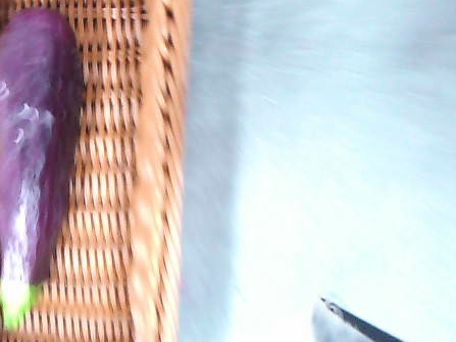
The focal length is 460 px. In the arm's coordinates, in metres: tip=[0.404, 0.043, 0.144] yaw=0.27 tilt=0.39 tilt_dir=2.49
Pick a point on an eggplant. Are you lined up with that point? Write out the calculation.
Eggplant: pixel (33, 147)
Where the gripper would land: (217, 250)
Offset right in the picture: about -0.081 m
Offset up in the picture: about 0.052 m
Picture right, in the arm's axes = (cos(yaw), sin(yaw)) = (cos(0.27), sin(0.27)) = (0.964, 0.267)
Picture up, in the arm's axes = (-sin(yaw), cos(yaw)) = (-0.267, 0.964)
Move = offset right * picture right + offset up * picture up = -0.081 * (0.964, 0.267) + 0.052 * (-0.267, 0.964) = (-0.092, 0.029) m
Goal = tip + move = (0.404, 0.043) + (-0.092, 0.029) = (0.312, 0.072) m
Length of the move = sqrt((-0.092)^2 + 0.029^2) = 0.096 m
Lined up (within 0.02 m)? 0.096 >= 0.02, so no
